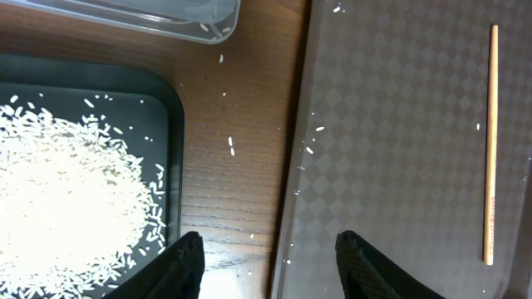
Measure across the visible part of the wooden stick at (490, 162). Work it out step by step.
Physical size ~ 24.2 cm
Opposite edges: (488, 264), (494, 25)
Size in pixels = sqrt((494 - 488)**2 + (264 - 25)**2) = 239 px
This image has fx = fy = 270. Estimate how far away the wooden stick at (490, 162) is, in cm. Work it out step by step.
Depth = focal length * physical size / size in pixels = 270 * 24.2 / 239 = 27.3 cm
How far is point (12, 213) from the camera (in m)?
0.16
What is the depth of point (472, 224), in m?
0.27
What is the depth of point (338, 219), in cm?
22.7
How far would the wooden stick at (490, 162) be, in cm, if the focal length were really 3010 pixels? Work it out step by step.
Depth = focal length * physical size / size in pixels = 3010 * 24.2 / 239 = 304.8 cm
